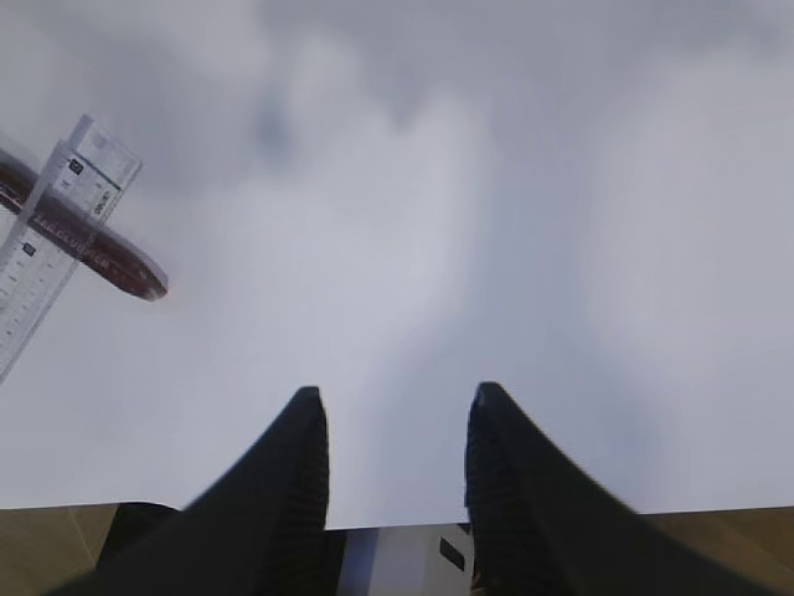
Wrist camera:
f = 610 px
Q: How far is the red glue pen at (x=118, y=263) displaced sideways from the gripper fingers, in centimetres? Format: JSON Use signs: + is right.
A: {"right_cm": -11.4}
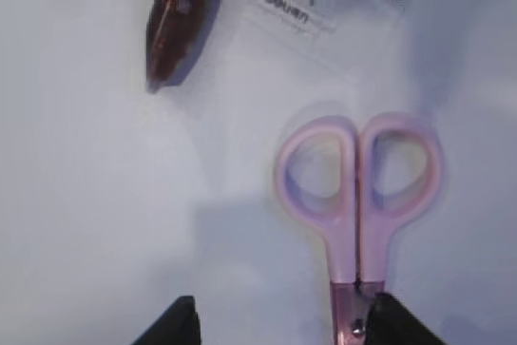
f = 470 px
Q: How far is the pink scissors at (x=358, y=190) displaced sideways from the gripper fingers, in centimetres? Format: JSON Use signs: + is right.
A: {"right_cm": 2.6}
